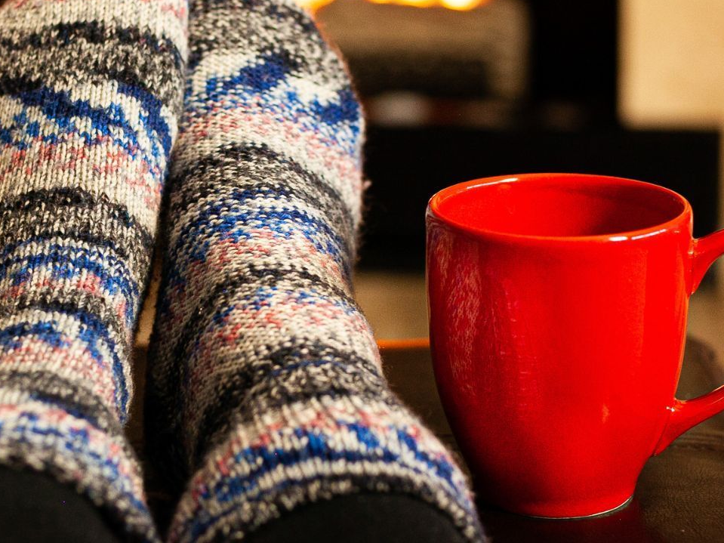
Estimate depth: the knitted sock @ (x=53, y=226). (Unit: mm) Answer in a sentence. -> Relative to the camera, the knitted sock @ (x=53, y=226) sits at a depth of 757 mm.
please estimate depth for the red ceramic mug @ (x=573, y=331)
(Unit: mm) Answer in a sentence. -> From where the picture was taken, the red ceramic mug @ (x=573, y=331) is about 634 mm away.
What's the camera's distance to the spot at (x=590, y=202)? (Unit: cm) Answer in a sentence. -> From where the picture was taken, the spot at (x=590, y=202) is about 67.5 cm away.
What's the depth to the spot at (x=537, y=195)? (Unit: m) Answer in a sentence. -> Seen from the camera, the spot at (x=537, y=195) lies at a depth of 0.681 m.
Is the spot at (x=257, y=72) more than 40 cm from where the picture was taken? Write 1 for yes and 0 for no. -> 1
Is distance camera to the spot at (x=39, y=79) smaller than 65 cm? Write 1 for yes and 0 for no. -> 0
